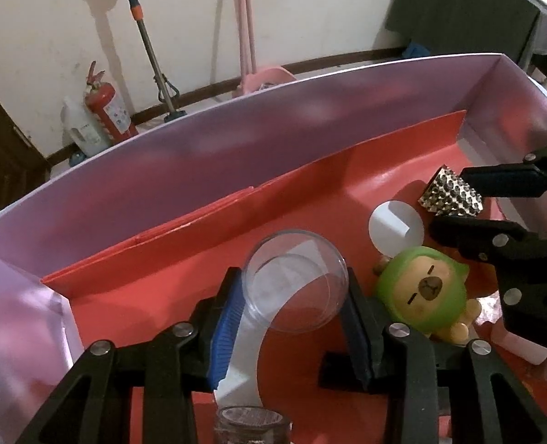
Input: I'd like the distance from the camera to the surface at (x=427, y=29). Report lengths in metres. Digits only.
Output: 0.922
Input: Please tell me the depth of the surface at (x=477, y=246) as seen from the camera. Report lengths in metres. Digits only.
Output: 0.103
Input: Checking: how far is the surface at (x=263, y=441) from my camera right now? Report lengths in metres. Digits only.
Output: 0.085
